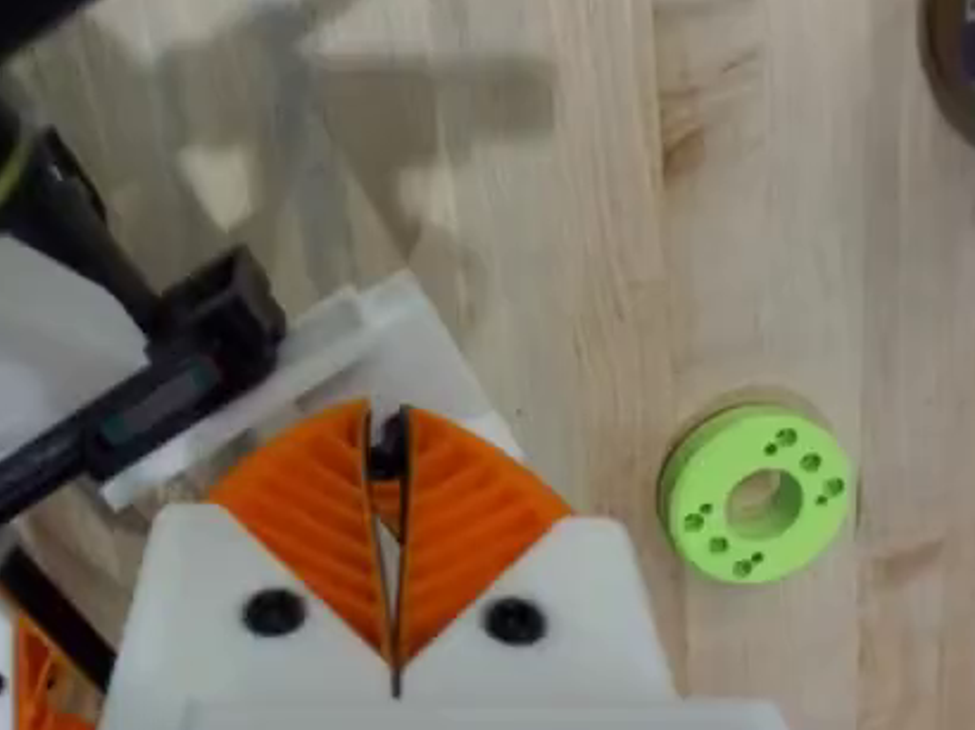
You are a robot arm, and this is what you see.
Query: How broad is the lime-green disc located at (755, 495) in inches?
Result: ~3.3 inches.
